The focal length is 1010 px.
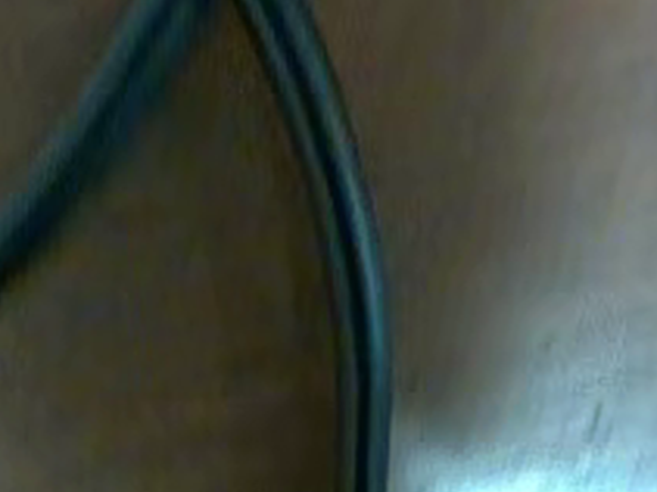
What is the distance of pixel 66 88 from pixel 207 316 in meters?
0.020

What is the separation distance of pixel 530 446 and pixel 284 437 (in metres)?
0.021

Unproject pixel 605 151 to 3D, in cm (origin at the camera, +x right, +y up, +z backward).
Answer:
(2.1, 0.7, -7.8)

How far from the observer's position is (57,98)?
2.97 inches

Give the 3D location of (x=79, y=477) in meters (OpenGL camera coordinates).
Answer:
(-0.021, -0.019, -0.083)

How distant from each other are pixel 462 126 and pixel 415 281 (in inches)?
0.49

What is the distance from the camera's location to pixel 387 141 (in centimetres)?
7.7

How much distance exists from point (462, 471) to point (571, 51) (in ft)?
0.114

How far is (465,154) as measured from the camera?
0.078 m

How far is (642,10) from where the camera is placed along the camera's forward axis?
0.076 metres

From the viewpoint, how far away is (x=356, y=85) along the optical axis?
0.076m

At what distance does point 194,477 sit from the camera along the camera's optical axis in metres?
0.083

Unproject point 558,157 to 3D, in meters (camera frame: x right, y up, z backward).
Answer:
(0.018, 0.007, -0.078)

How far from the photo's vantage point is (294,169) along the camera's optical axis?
0.077m

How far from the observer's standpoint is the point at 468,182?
7.8cm

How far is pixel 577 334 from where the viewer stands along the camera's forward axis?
82mm

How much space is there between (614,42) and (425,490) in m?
0.039

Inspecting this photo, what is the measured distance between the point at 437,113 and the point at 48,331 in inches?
1.36
